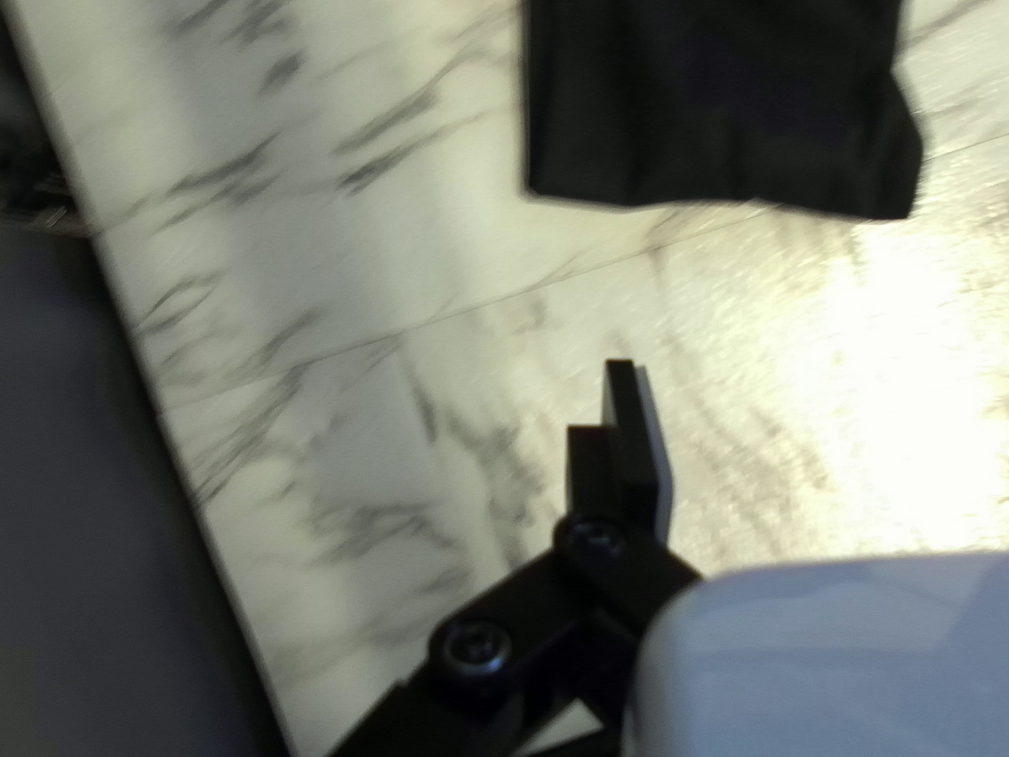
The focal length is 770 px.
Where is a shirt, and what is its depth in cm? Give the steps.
Pixel: (720, 106)
Edges: (525, 110), (909, 110)
Size in pixels = 909 - 525 = 384 px
Physical size ≈ 22.7 cm
Depth = focal length * physical size / size in pixels = 770 * 22.7 / 384 = 45.5 cm
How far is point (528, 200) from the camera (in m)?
0.489
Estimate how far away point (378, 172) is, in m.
0.481
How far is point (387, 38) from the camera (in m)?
0.471
